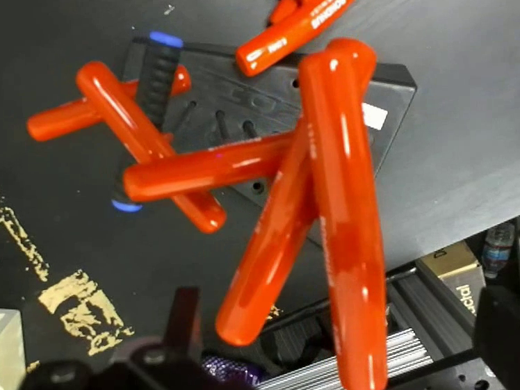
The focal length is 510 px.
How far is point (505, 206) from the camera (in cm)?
43.0
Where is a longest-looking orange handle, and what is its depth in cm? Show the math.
Location: (327, 74)
Opposite edges: (321, 225), (378, 219)
Apparent span = sqrt((378 - 321)**2 + (225 - 219)**2) = 57 px
Real span ~ 1.7 cm
Distance = focal length * real span / apparent span = 510 * 1.7 / 57 = 15.2 cm
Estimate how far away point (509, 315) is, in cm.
13.9
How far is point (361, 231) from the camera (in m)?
0.150
